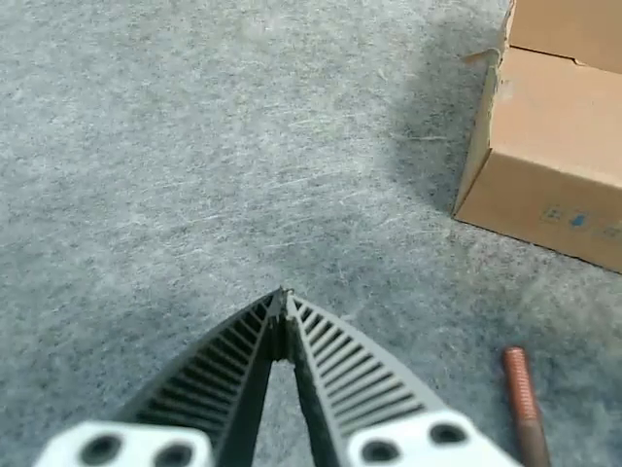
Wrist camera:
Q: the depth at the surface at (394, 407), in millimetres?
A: Depth: 83 mm.
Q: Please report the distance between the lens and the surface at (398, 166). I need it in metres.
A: Looks like 0.233 m.
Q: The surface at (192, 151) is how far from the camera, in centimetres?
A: It's roughly 23.8 cm from the lens.
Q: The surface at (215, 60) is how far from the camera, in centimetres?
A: It's about 27.8 cm away.
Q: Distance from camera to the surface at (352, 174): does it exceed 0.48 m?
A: No
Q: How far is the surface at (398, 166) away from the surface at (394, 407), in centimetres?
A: 16.8 cm or so.
